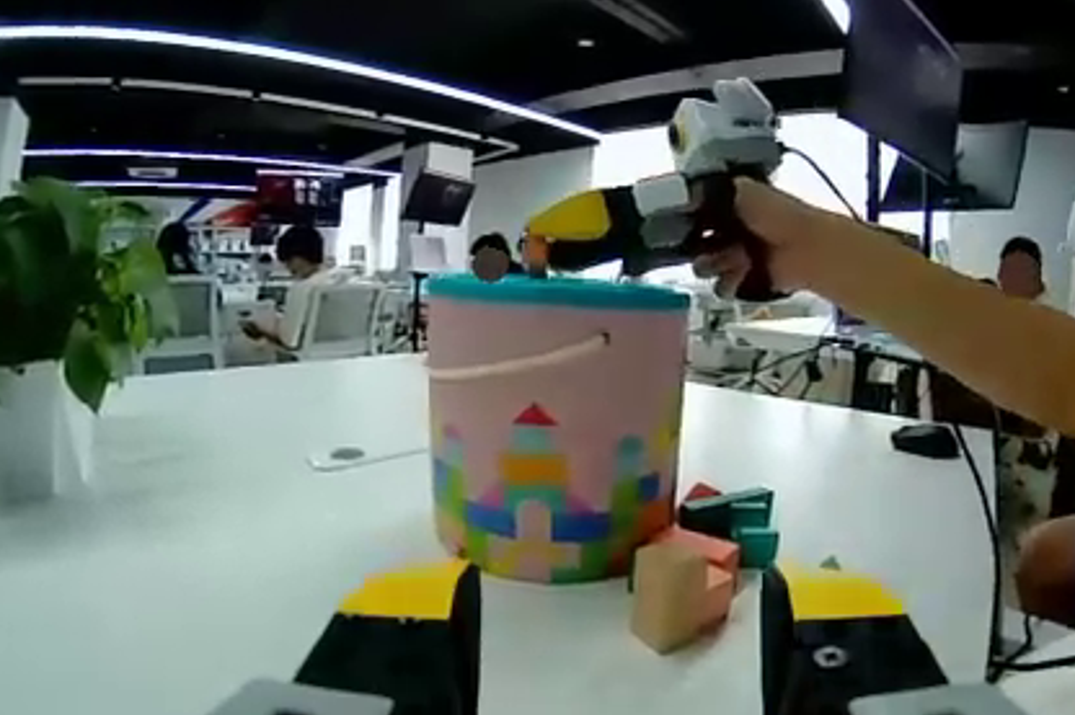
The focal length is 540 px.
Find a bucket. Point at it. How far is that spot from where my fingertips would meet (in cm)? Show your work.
Where the fingertips would meet: pixel (596, 542), depth ≈ 12.4 cm
Bucket: pixel (556, 375), depth ≈ 32.6 cm
Forward = object depth - fingertip depth = 32.6 - 12.4 = 20.2 cm
Right of the fingertips ≈ -2.8 cm
Down from the fingertips ≈ -2.5 cm
Total distance = sqrt(forward^2 + right^2 + down^2) = sqrt(20.2^2 + (-2.8)^2 + (-2.5)^2) = 20.5 cm
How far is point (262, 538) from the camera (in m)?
0.340
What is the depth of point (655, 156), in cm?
549.9
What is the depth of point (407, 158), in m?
5.795
